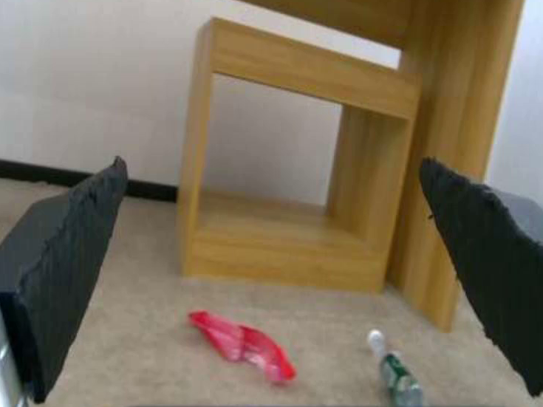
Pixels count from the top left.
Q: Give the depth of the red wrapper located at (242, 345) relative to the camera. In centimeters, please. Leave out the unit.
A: 66.6
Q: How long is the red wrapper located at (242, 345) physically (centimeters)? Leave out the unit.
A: 22.4
